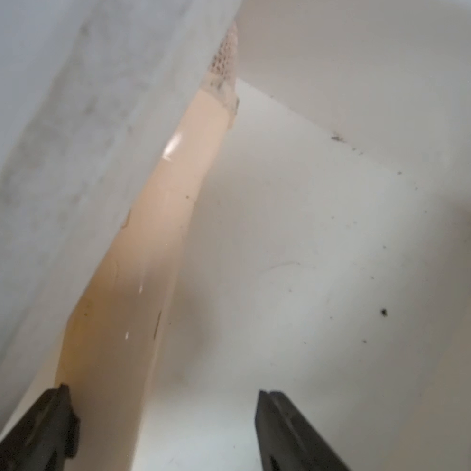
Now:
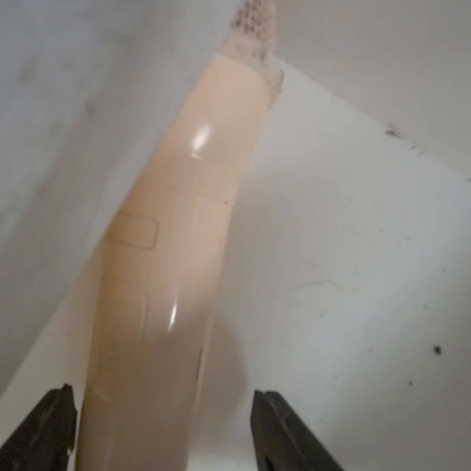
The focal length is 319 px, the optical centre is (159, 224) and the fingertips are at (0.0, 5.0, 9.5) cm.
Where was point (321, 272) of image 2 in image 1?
[287, 254]
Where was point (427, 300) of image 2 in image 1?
[373, 272]
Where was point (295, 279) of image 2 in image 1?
[266, 262]
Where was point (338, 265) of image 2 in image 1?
[300, 248]
